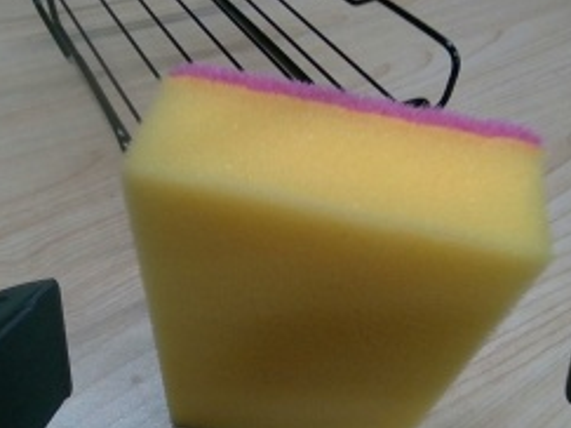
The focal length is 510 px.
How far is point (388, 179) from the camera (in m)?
0.083
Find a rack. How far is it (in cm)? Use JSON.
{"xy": [238, 22], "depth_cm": 31.2}
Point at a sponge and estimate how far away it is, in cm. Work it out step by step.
Pixel: (332, 278)
Edges: (134, 236), (507, 309)
Size in the image = √((507 − 134)² + (309 − 236)²) = 380 px
Actual size ≈ 6.7 cm
Depth = focal length × actual size / size in the image = 510 × 6.7 / 380 = 9.0 cm
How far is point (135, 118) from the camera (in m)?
0.254
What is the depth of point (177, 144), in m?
0.084
